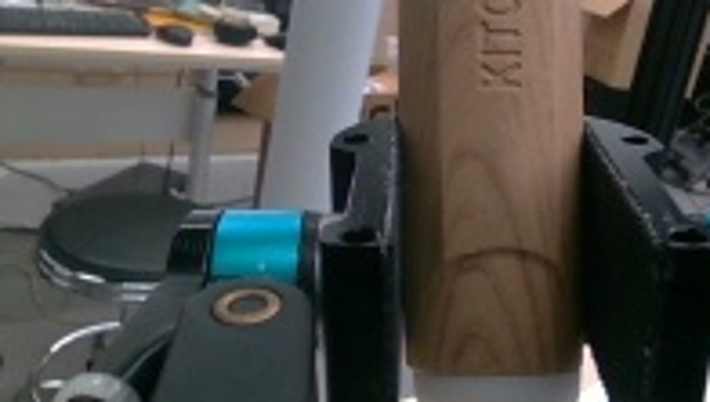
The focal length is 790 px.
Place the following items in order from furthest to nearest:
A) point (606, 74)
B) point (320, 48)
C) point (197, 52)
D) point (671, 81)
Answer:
point (606, 74), point (197, 52), point (671, 81), point (320, 48)

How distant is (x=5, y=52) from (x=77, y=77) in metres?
0.54

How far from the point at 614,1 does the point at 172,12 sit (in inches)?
84.83

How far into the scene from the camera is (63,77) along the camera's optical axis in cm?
203.2

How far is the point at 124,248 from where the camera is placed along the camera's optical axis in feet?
4.24

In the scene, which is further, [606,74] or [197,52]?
[606,74]

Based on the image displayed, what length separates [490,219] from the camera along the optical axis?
0.265ft

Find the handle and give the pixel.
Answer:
(490, 45)

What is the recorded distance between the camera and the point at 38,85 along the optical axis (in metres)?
2.00

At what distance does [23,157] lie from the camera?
8.833 feet

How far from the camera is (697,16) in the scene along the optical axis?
4.862 feet

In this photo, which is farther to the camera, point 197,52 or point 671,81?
point 197,52

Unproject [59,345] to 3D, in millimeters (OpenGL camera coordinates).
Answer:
(-632, -310, -1767)

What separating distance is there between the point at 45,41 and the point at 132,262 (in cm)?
57.2

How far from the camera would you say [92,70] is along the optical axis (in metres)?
2.06

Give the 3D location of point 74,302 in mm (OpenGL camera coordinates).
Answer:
(-669, -240, -1959)

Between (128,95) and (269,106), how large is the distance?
387 millimetres

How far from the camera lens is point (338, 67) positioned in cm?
32.6
